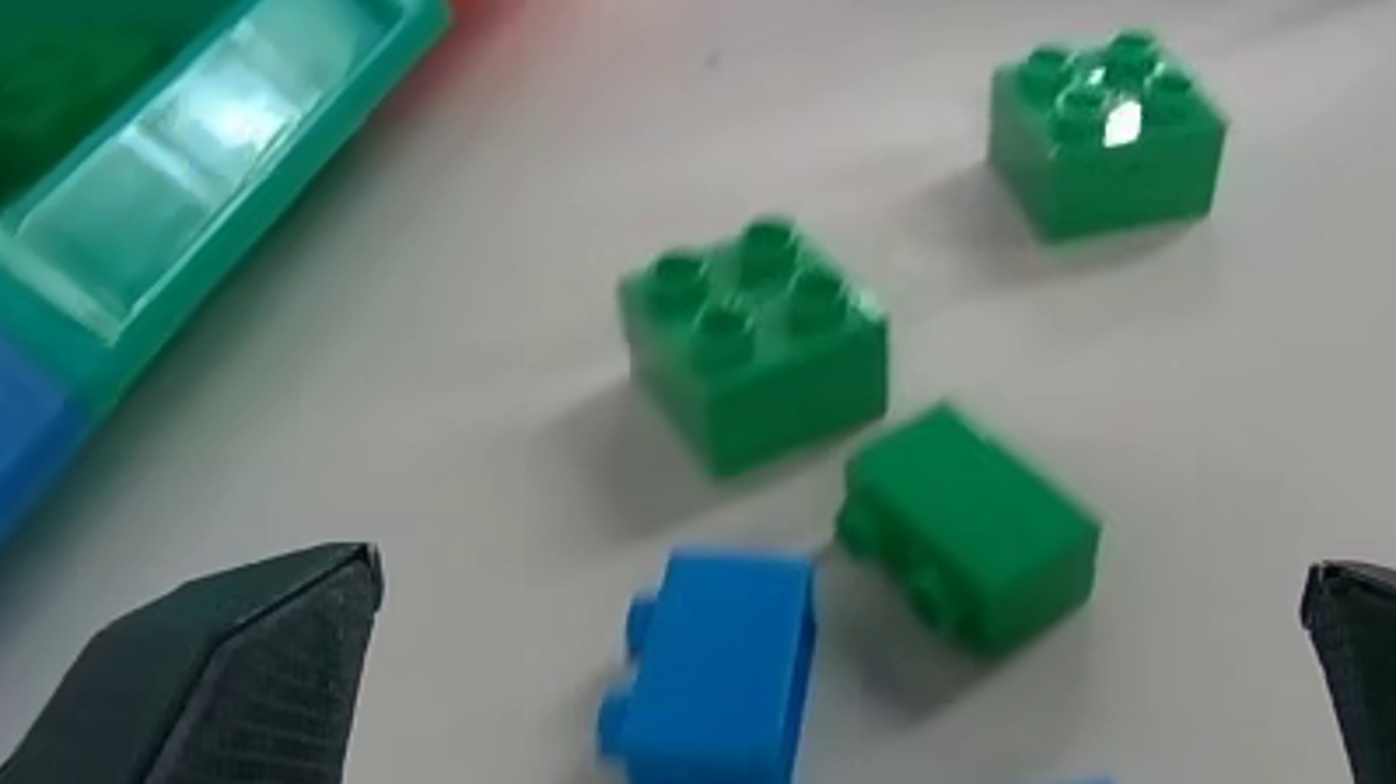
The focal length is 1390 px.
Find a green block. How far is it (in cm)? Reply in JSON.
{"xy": [753, 337], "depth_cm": 21.2}
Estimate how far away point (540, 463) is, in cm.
22.0
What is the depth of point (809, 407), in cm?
21.6
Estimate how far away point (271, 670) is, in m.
0.080
